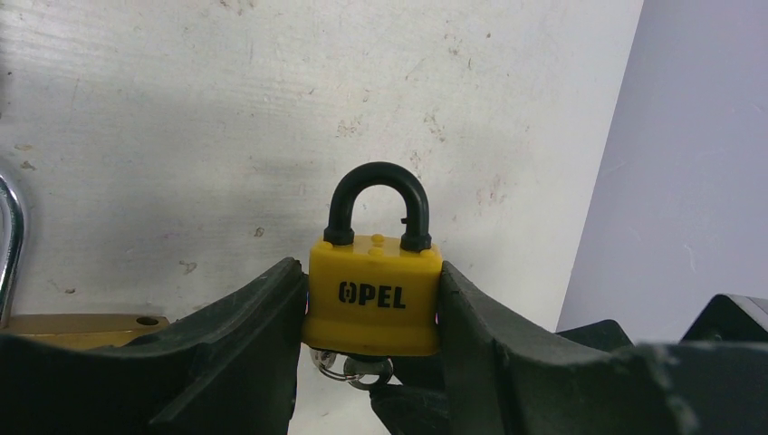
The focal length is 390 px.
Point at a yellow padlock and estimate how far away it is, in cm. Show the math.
Pixel: (374, 272)
Endpoints: (369, 355), (378, 162)
Apparent size = sqrt((378 - 369)**2 + (355 - 162)**2) = 193 px
True size ~ 6.3 cm
Distance from the camera = focal length * true size / apparent size = 390 * 6.3 / 193 = 12.7 cm
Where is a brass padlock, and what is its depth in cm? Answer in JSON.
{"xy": [75, 331], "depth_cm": 14.5}
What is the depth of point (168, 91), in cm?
15.8
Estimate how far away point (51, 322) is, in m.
0.145
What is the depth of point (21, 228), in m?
0.131
